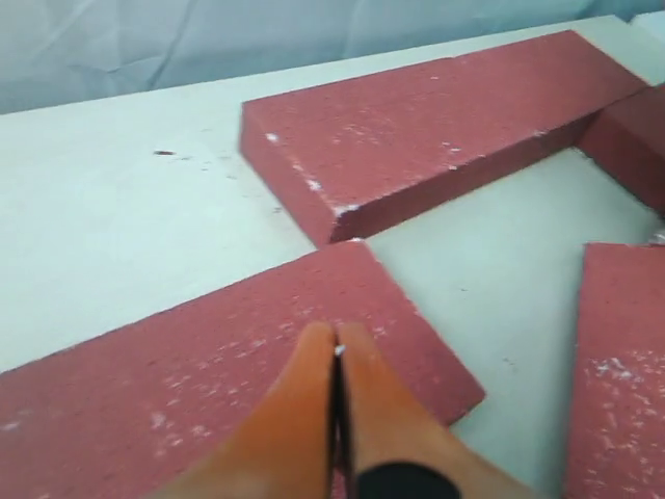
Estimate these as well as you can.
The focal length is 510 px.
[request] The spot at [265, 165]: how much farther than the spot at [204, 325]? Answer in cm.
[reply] 12.4 cm
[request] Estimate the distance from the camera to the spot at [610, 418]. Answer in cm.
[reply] 28.2 cm
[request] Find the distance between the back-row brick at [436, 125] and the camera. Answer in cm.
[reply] 41.8 cm
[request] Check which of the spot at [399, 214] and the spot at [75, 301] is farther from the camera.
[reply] The spot at [399, 214]
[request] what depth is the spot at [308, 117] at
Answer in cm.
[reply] 37.9 cm
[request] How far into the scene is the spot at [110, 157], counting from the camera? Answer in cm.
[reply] 36.9 cm
